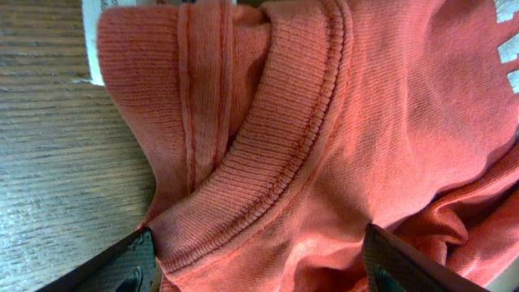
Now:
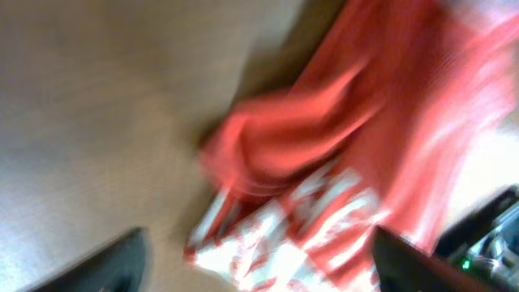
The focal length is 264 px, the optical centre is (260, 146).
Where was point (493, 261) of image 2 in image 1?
out of view
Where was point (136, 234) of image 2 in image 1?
on the gripper
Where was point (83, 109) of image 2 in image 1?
out of view
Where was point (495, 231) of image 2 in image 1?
out of view
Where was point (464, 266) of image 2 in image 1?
out of view
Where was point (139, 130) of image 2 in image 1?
out of view
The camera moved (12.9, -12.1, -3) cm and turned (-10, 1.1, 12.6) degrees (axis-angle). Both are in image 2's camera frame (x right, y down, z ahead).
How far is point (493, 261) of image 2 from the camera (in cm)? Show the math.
In image 1: out of view, so can't triangulate
Depth ≈ 35.6 cm
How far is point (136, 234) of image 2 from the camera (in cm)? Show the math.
In image 1: it moves with the camera, so can't triangulate
Depth ≈ 8.6 cm
